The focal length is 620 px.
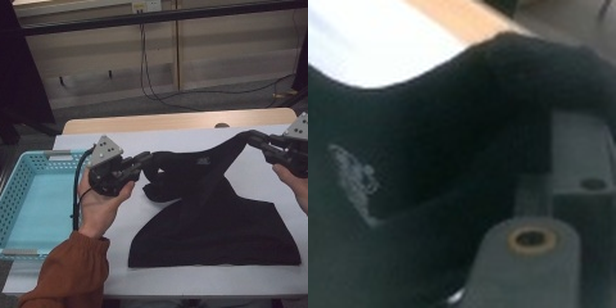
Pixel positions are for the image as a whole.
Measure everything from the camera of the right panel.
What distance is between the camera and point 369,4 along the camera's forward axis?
632 mm

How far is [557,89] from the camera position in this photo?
10.5cm

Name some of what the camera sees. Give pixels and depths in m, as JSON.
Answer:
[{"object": "cloth", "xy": [315, 146], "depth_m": 0.179}]

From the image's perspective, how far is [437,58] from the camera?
1.855ft

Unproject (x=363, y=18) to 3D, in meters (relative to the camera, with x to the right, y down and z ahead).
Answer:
(-0.092, -0.131, 0.611)

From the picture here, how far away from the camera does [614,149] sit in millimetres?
91

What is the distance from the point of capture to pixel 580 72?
0.10 m

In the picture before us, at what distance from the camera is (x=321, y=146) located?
0.583ft

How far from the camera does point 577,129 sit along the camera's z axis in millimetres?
95

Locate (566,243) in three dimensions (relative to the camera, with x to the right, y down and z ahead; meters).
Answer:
(0.012, 0.010, 0.068)

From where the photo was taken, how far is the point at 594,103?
101mm
